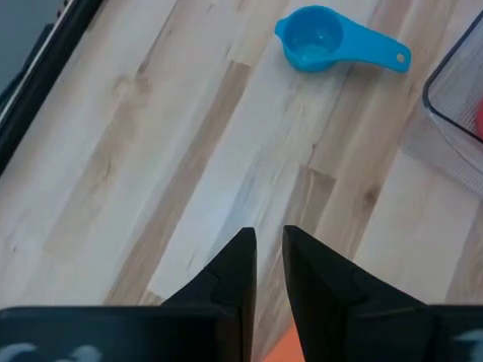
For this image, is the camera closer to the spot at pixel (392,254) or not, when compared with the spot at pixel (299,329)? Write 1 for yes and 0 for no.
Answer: 0
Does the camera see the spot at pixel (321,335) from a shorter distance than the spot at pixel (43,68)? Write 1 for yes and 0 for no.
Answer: 1
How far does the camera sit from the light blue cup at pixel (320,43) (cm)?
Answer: 35.7cm
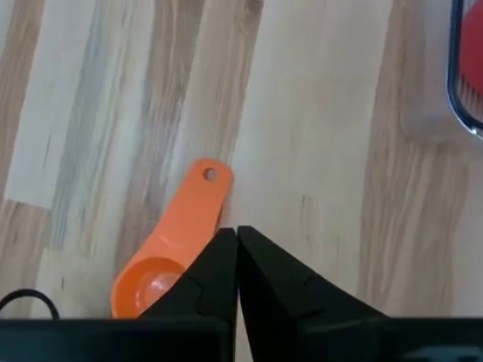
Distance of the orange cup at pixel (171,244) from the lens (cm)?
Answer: 24.6cm
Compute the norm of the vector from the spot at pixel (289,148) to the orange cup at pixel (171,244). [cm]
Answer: 10.6cm
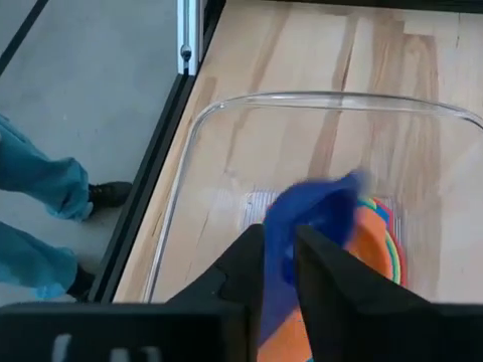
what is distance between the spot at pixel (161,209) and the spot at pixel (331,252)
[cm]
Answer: 22.4cm
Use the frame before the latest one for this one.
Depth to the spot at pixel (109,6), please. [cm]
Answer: 28.6cm
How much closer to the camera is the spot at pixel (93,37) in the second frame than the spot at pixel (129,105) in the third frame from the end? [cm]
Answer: 10.0cm
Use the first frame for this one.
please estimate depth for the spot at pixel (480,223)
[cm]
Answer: 31.4cm
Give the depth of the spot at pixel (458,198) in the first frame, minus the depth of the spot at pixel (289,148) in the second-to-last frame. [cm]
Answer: 4.8cm
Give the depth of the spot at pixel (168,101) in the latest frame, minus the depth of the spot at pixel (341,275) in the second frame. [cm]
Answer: 6.4cm
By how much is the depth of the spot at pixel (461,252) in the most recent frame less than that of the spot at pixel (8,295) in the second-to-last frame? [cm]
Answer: 5.4cm
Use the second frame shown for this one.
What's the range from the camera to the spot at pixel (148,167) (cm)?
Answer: 27.8cm
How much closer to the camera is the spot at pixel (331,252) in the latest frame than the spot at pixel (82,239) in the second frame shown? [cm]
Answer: 19.7cm
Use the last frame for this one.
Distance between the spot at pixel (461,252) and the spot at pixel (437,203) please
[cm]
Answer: 3.9cm
